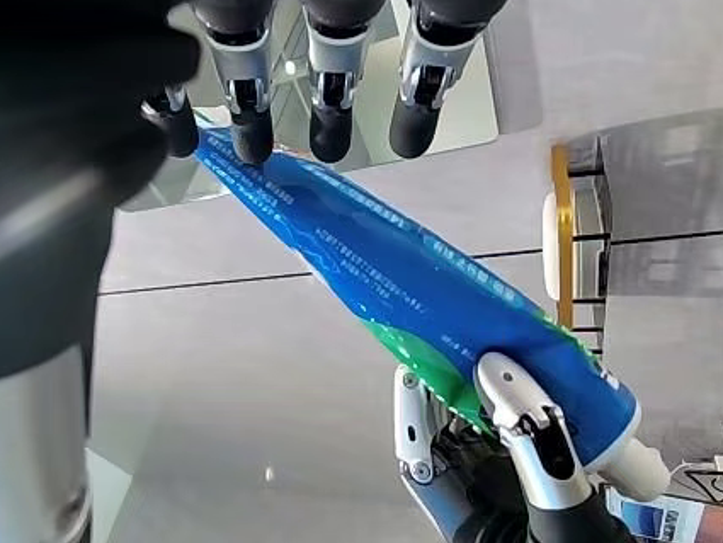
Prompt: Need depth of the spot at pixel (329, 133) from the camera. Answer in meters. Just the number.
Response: 0.186

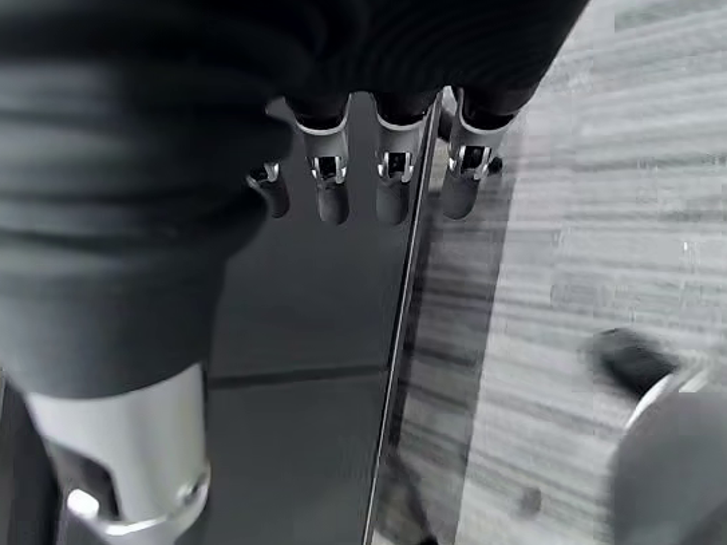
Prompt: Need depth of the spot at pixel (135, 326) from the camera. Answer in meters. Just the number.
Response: 0.060

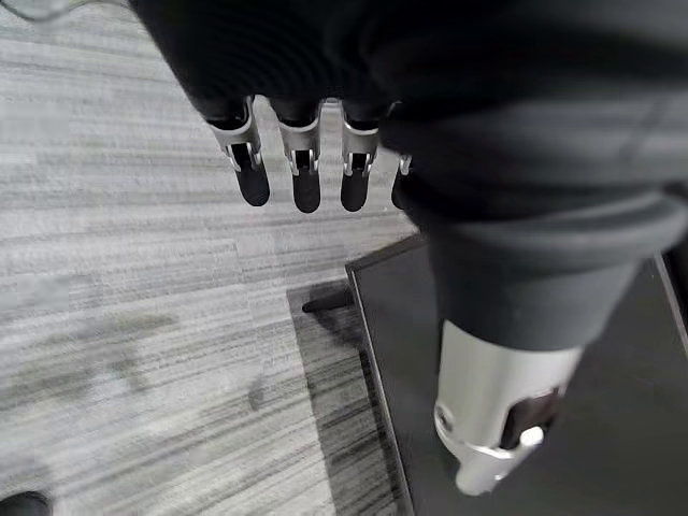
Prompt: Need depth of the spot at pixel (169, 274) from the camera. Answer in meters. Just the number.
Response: 0.591

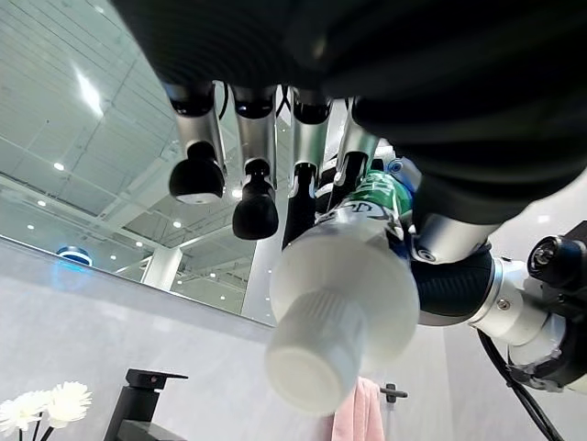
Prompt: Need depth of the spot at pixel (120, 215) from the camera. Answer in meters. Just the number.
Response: 0.486

